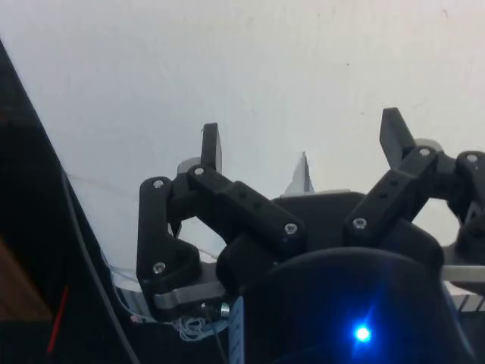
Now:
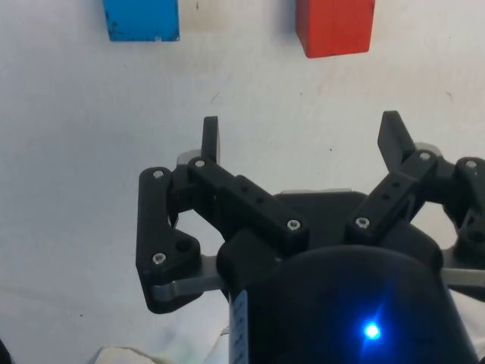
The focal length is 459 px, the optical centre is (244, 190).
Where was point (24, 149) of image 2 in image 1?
[112, 69]
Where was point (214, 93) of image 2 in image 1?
[250, 17]
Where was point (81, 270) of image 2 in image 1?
[155, 173]
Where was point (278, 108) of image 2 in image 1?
[301, 27]
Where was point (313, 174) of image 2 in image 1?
[335, 87]
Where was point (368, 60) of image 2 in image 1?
out of view
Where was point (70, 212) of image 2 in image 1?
[145, 122]
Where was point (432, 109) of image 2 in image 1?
[432, 24]
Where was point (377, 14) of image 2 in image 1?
out of view
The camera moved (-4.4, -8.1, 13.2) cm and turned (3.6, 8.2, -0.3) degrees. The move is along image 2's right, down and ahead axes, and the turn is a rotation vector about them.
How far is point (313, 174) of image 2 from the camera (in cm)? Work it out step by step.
Same point in image 1: (335, 87)
Lens distortion: small
Corrected for the turn = (335, 87) rotated by (-3.6, -8.2, 0.3) degrees = (268, 119)
Parallax in y = 119 - 174 = -55 px
Pixels from centre = 119 - 190 = -71 px
Depth = (focal length * move down - pixels from centre * move ahead) / parallax = (459 * (-8.1) - (-71) * 13.2) / (-55) = (-3717.9 - (-937.2)) / (-55) = -2780.7 / (-55) = 50.6 cm
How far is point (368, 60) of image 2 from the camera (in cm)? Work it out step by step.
Same point in image 1: out of view, so can't triangulate
Depth by eye ~ 41.8 cm
